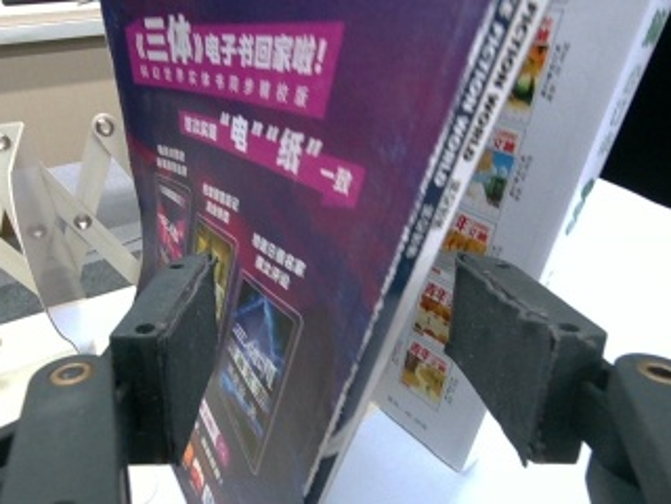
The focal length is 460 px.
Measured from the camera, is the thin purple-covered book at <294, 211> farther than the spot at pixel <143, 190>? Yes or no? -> no
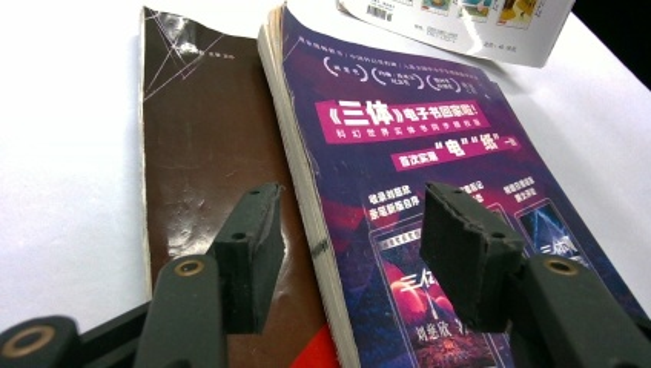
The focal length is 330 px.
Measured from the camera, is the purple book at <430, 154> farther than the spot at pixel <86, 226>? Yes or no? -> yes
